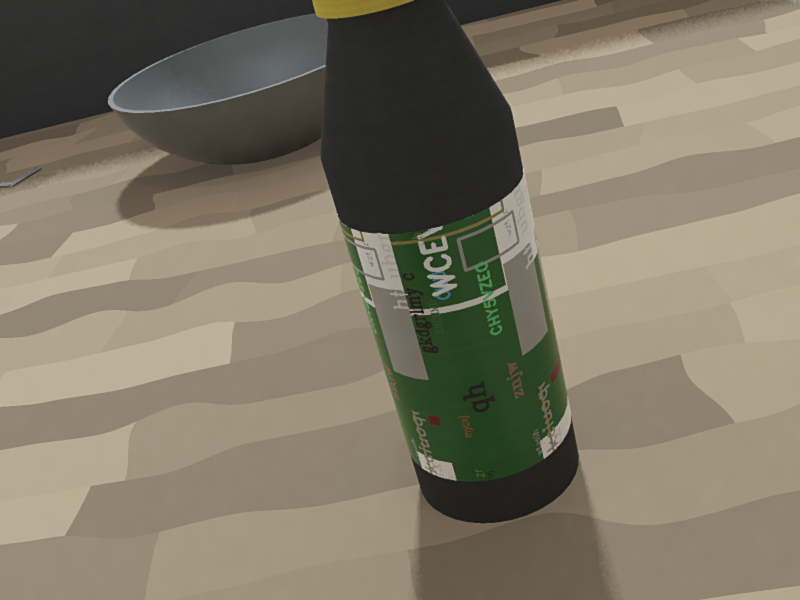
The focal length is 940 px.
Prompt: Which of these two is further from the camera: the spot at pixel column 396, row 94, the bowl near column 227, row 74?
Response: the bowl near column 227, row 74

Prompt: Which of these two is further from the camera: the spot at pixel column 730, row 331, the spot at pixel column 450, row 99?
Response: the spot at pixel column 730, row 331

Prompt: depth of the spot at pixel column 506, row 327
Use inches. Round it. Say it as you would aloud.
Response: nine inches

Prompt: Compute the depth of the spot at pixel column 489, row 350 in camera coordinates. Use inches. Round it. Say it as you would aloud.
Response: nine inches

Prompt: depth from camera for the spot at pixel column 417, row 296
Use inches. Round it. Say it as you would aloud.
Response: nine inches

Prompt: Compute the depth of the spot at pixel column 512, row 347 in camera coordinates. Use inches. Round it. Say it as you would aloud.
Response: nine inches

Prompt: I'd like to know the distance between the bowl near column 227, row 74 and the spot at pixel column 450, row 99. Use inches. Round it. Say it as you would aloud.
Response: nineteen inches

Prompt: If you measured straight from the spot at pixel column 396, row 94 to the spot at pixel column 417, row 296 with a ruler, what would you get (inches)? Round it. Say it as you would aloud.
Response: two inches

